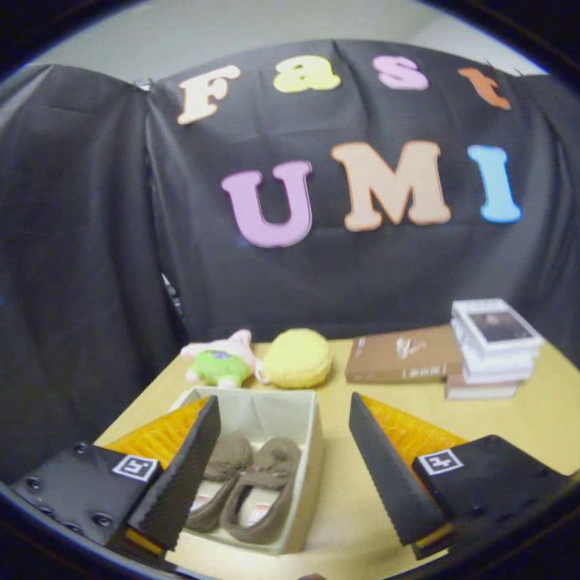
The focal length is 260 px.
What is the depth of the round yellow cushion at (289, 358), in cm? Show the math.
Real span ≈ 15.0 cm
Edges: (263, 358), (331, 358)
Apparent span = 331 - 263 = 68 px
Depth = focal length × real span / apparent span = 260 × 15.0 / 68 = 57.4 cm
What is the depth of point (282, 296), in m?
0.916
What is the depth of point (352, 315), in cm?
87.1
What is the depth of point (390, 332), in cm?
85.3
